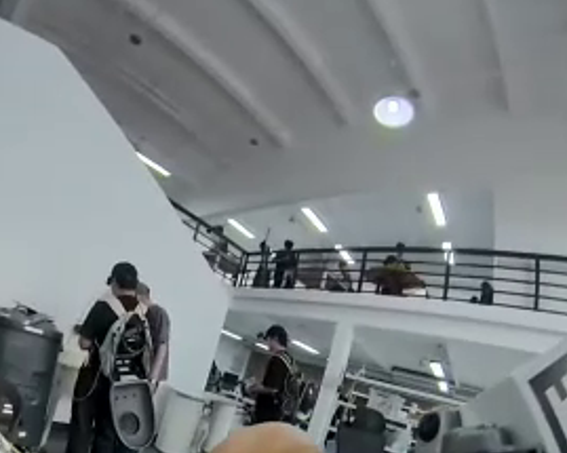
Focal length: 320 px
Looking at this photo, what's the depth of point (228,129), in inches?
279.6
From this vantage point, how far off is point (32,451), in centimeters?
121.6
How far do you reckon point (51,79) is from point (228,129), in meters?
4.698
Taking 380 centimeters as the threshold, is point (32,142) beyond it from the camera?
No.
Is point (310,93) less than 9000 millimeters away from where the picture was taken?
Yes.
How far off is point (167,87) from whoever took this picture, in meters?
6.133
